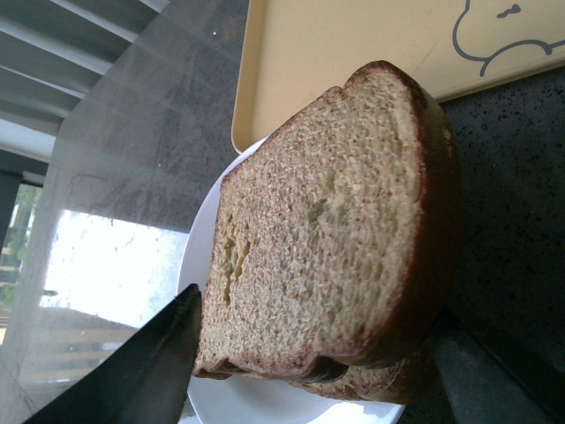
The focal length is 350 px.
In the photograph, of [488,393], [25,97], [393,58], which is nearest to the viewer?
[488,393]

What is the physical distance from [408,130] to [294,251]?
0.192 ft

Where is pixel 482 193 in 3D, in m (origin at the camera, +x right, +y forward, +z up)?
(0.092, 0.160, 0.011)

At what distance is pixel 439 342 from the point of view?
8.7 cm

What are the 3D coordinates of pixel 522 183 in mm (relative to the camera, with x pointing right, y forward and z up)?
(103, 150, 14)

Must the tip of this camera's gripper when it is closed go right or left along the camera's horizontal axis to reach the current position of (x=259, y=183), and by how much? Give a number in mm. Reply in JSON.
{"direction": "left", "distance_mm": 18}

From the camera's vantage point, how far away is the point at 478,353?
7.3 cm

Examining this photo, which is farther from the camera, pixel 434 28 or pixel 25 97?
pixel 25 97

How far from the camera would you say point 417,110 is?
10.6cm

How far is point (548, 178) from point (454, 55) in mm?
83

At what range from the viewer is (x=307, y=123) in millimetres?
147

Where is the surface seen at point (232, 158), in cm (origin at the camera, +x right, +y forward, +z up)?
(-4.5, 31.9, 5.2)

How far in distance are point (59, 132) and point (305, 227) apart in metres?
1.107

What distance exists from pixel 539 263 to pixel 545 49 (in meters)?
0.094

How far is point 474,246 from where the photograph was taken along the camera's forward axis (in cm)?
15.7

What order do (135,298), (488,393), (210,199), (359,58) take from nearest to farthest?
(488,393), (359,58), (210,199), (135,298)

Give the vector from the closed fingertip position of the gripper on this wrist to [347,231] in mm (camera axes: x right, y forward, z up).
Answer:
(13, 14, 17)

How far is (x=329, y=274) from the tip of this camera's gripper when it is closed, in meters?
0.018

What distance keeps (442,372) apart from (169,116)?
1.449 feet

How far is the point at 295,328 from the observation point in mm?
123

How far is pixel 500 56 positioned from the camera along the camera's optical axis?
16.6 centimetres

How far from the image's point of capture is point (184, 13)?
50.3 centimetres

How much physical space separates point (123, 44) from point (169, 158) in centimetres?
41.4

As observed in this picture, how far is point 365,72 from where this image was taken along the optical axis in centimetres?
12.7

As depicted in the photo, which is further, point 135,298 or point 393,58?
point 135,298

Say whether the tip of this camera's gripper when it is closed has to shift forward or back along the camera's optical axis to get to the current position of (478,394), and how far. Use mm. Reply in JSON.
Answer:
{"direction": "back", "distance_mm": 27}

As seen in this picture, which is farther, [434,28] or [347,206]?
[434,28]
